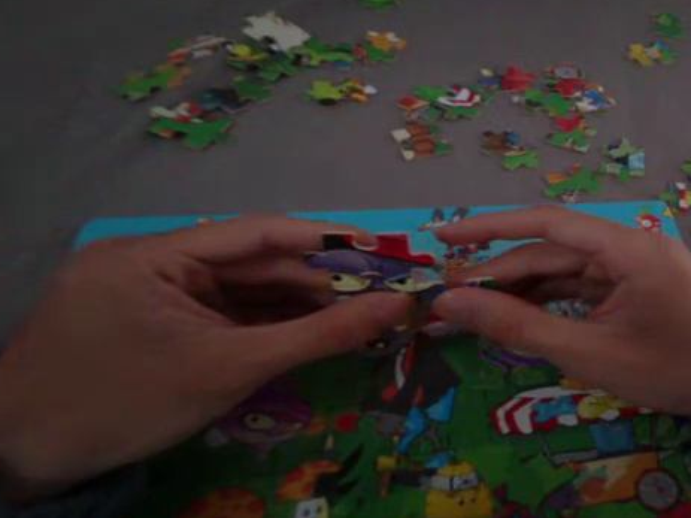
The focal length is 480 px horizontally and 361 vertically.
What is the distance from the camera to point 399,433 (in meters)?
0.216

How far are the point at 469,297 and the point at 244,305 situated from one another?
0.093m

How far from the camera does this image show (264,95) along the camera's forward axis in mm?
309

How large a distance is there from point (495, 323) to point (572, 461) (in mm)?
108

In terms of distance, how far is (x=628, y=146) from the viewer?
10.10 inches

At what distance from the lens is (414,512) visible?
20.2 centimetres

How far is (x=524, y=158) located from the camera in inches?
10.50

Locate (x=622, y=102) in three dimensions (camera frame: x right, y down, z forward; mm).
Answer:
(177, -140, 271)

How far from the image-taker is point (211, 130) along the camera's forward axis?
11.86 inches

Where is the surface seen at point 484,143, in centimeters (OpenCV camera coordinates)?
(7.9, -9.2, 27.5)

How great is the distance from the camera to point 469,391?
0.714 feet

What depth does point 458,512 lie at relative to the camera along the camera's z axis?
19.8 centimetres

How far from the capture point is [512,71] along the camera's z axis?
29.6 centimetres

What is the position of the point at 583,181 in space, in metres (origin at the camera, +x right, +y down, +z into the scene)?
(0.135, -0.060, 0.255)
